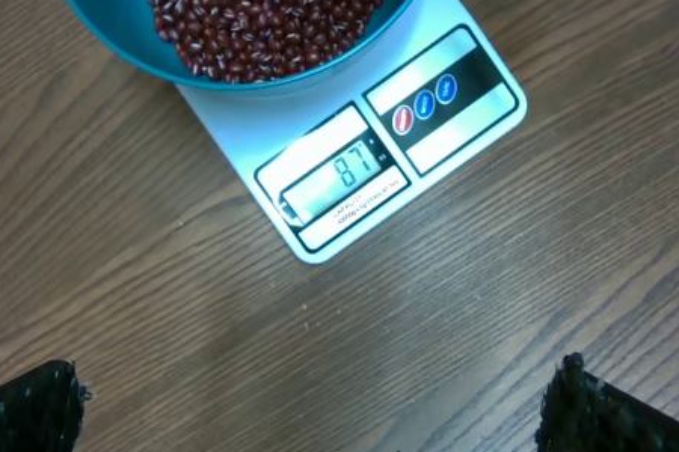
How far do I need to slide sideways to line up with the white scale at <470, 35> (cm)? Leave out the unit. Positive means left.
-8.1
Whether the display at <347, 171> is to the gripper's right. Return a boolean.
True
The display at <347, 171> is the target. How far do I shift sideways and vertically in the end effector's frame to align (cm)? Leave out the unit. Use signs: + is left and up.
(-1.5, -2.3)
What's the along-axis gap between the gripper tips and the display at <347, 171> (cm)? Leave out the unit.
18.0
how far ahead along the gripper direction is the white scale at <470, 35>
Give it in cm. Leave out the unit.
20.9
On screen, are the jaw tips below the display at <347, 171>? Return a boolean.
True
